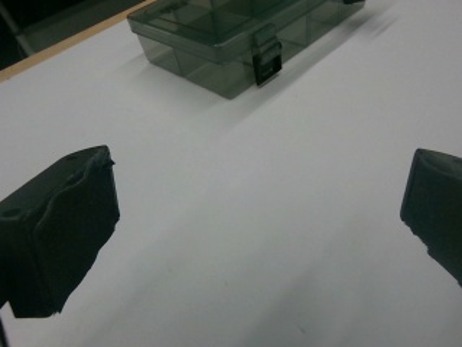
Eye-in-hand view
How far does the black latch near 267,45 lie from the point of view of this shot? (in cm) roughly 23.4 cm
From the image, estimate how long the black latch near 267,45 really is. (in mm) roughly 39 mm
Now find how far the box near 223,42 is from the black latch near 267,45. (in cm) roughly 3.8 cm
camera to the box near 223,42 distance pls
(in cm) roughly 21.6 cm
